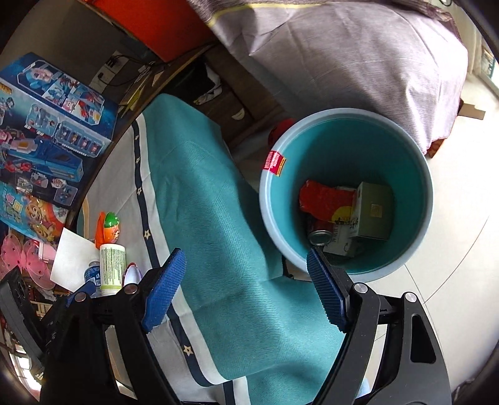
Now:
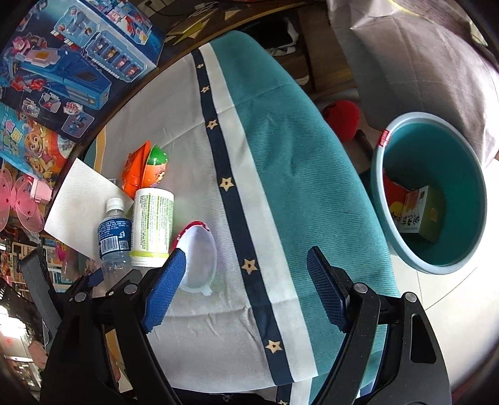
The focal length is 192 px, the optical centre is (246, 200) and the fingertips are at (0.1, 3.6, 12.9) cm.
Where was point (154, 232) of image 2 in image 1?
[111, 272]
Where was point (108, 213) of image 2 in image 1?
[90, 264]
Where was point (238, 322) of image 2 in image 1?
[166, 332]
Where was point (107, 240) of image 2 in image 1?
[89, 280]
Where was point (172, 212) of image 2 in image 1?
[123, 258]
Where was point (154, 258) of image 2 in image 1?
[113, 288]
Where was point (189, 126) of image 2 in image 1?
[129, 193]
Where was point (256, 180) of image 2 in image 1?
[160, 229]
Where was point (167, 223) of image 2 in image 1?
[119, 266]
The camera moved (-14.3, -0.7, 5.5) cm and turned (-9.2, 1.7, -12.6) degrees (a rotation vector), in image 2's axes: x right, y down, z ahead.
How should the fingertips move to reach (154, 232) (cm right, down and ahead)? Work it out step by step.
Match in image 1: (111, 272)
Lens distortion: too large to triangulate
Depth: about 18.5 cm
Right of the camera: about -9.8 cm
Down from the camera: about 3.4 cm
From the fingertips = (right, down, depth) - fingertips = (-9.8, 3.4, 18.5) - (0.1, 3.6, 12.9) = (-9.9, -0.2, 5.6) cm
Is that point where the fingertips would close? no
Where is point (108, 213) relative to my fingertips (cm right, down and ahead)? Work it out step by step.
Match in image 1: (90, 264)
Lens distortion: too large to triangulate
Depth: about 23.0 cm
Right of the camera: about -20.5 cm
Down from the camera: about 2.0 cm
From the fingertips = (right, down, depth) - fingertips = (-20.5, 2.0, 23.0) - (0.1, 3.6, 12.9) = (-20.6, -1.6, 10.1) cm
Is that point where the fingertips would close? no
